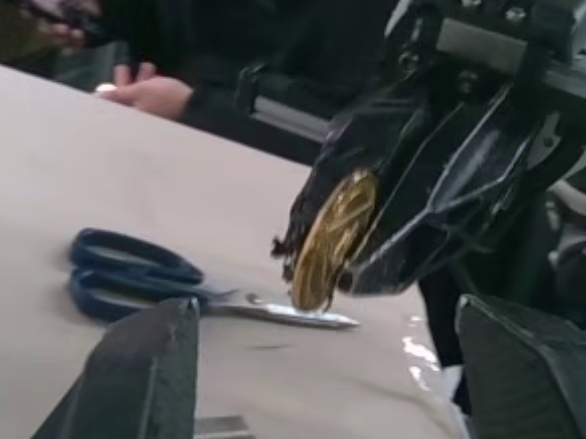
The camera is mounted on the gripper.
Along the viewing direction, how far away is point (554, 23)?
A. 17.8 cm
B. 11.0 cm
A.

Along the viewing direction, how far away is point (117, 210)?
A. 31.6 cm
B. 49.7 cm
B.

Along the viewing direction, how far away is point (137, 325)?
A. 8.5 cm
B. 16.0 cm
A.

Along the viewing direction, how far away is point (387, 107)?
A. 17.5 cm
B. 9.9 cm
A.

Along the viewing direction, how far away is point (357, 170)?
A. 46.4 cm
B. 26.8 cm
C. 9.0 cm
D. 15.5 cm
D.

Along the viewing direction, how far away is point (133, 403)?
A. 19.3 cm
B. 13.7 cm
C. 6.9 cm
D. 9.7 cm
C.

